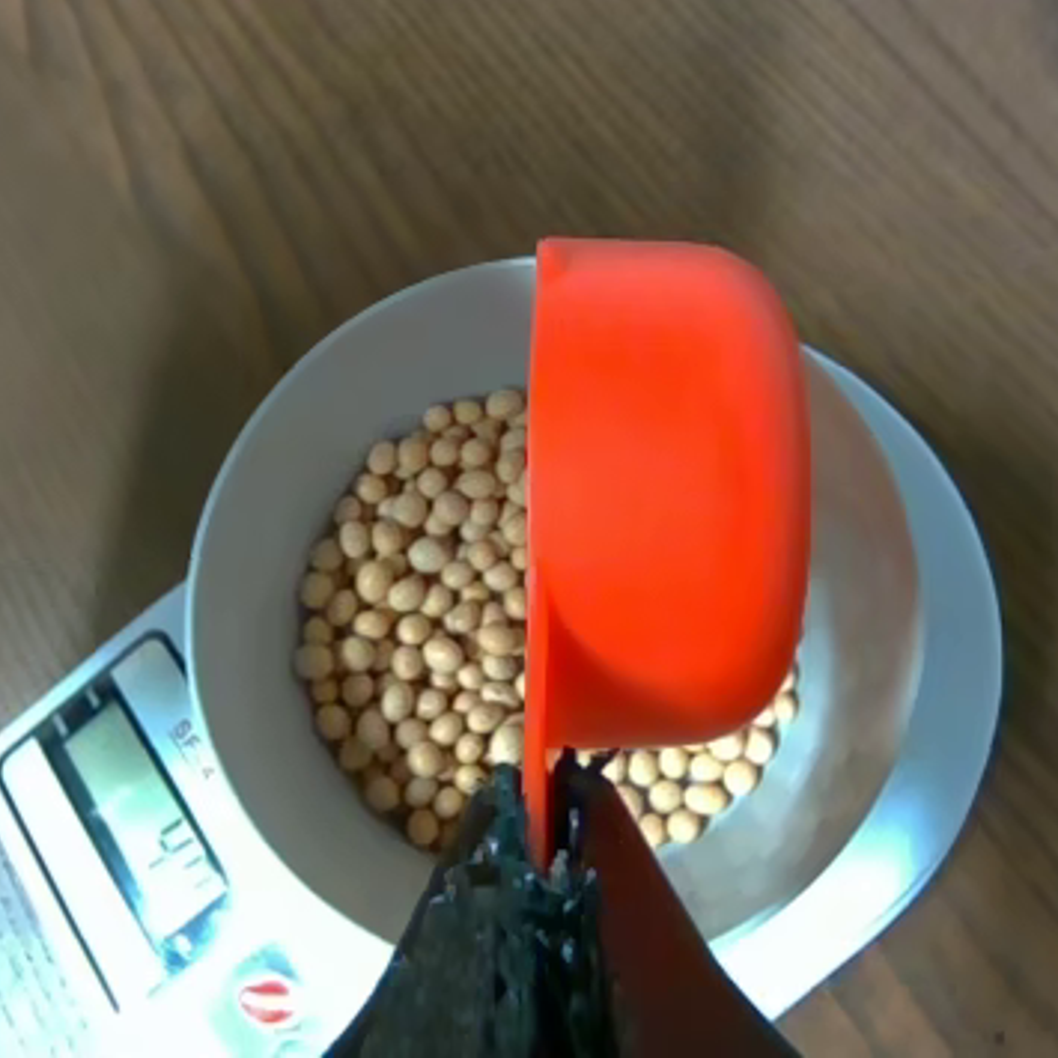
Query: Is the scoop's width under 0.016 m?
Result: No
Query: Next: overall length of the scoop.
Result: 0.053 m
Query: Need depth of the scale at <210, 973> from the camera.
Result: 0.209 m
